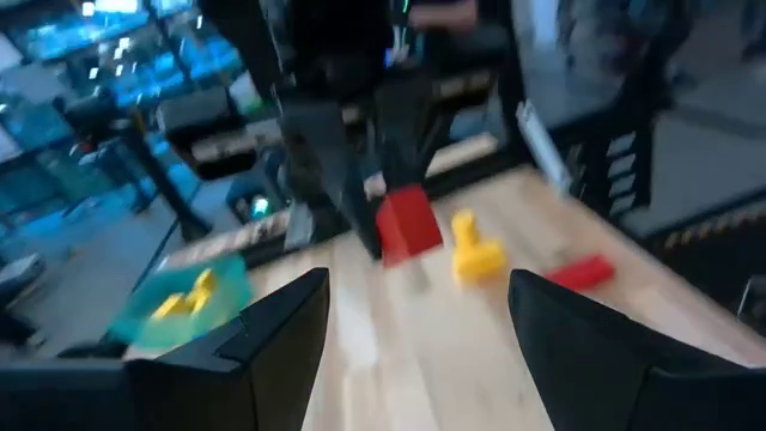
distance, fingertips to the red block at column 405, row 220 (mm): 40
